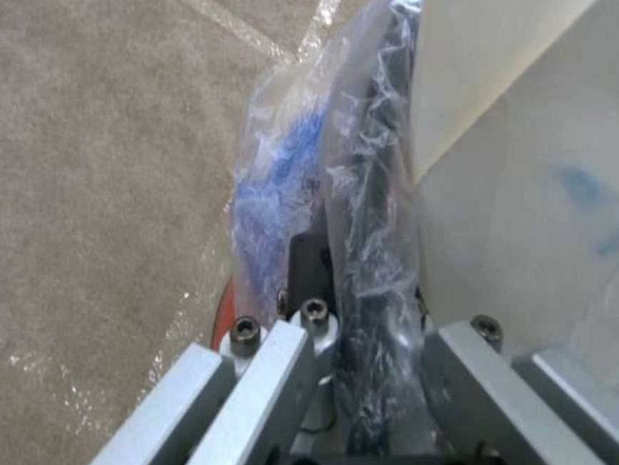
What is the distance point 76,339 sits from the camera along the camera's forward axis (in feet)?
1.333

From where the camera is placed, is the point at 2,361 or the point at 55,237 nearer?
the point at 2,361

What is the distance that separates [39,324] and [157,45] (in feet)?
1.272

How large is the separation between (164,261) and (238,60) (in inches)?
12.96

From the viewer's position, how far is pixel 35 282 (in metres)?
0.415

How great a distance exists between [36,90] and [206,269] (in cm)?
32.6

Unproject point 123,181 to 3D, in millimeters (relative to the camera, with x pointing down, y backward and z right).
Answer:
(-55, -494, -266)

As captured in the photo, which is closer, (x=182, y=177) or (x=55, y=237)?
(x=55, y=237)

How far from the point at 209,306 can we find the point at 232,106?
274mm

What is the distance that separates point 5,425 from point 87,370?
7.8 centimetres

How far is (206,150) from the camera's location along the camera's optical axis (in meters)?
0.554

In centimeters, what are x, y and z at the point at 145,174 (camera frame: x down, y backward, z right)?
(-6.4, -50.9, -24.1)

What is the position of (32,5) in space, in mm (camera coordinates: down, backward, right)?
(-279, -561, -454)

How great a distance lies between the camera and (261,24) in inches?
27.77

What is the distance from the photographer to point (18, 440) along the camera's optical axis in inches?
13.97

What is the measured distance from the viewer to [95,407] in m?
0.383

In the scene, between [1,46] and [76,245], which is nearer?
[76,245]

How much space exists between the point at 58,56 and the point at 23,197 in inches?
7.74

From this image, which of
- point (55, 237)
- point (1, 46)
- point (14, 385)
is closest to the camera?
point (14, 385)

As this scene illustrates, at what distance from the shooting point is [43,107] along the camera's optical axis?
0.500 metres

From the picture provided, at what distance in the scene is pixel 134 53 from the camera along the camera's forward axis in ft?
1.914

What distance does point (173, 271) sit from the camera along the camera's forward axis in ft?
1.541

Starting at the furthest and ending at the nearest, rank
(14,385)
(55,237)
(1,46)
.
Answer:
(1,46), (55,237), (14,385)
